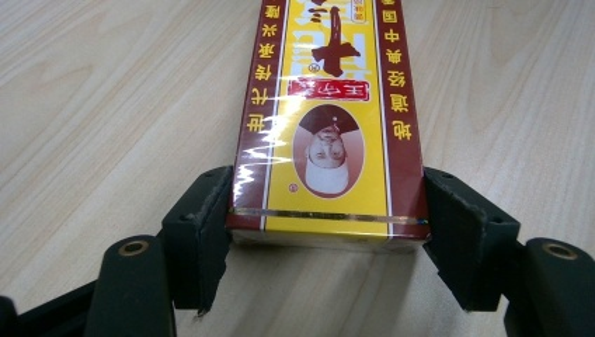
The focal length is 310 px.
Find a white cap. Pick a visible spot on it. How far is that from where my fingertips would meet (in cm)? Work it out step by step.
Where the fingertips would meet: pixel (323, 188), depth ≈ 11.4 cm
White cap: pixel (327, 180), depth ≈ 8.2 cm
Forward = object depth - fingertip depth = 8.2 - 11.4 = -3.2 cm
Right of the fingertips ≈ -0.2 cm
Down from the fingertips ≈ -0.4 cm
Straight-line distance = √(forward² + right² + down²) = √((-3.2)² + (-0.2)² + (-0.4)²) = 3.2 cm
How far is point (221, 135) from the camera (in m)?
0.129
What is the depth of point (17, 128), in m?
0.132
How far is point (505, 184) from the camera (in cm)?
11.9
